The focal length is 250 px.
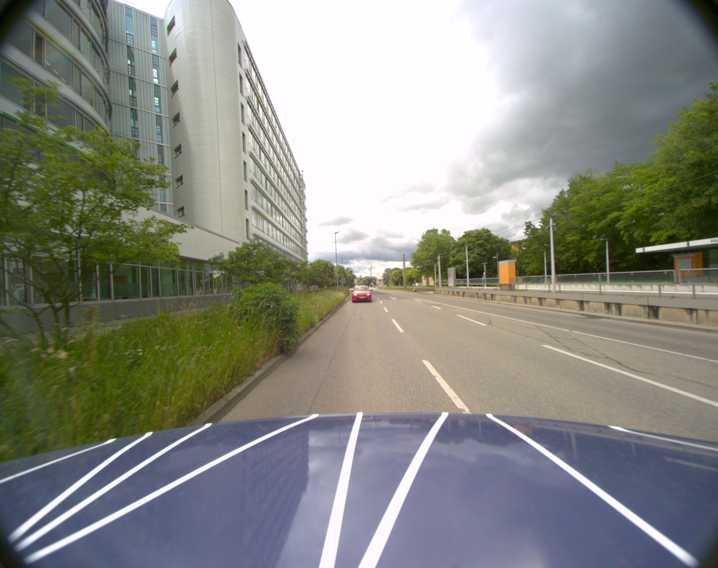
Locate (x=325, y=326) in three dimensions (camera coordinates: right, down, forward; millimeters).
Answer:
(-1430, 1589, 10194)

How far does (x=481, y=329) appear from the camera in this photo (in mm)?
8767

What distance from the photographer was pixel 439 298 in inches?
982

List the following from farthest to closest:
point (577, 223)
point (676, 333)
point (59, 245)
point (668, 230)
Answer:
1. point (577, 223)
2. point (668, 230)
3. point (676, 333)
4. point (59, 245)

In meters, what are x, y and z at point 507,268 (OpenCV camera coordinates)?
(9.62, -1.19, 16.48)

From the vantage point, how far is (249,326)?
16.0 ft

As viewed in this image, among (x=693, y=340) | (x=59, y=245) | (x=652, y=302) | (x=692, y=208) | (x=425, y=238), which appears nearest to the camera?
(x=59, y=245)

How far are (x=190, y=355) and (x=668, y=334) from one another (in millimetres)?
11884

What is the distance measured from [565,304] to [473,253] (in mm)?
52899

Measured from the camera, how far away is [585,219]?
104 ft

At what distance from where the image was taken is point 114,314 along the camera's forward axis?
1189 centimetres

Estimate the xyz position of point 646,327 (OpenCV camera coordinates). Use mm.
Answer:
(9388, 1333, 8261)

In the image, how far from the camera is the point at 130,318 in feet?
41.8

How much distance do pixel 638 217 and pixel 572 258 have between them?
32.3ft

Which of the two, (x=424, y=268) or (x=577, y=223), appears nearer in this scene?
(x=577, y=223)

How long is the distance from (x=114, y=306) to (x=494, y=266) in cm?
6275

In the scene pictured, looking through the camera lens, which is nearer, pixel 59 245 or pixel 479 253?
pixel 59 245

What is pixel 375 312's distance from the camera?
14320mm

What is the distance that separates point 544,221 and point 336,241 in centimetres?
3113

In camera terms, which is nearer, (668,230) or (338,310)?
(338,310)

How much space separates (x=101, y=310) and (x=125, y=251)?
1062 cm

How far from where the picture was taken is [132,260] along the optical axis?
400 cm

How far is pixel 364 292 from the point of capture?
22003mm
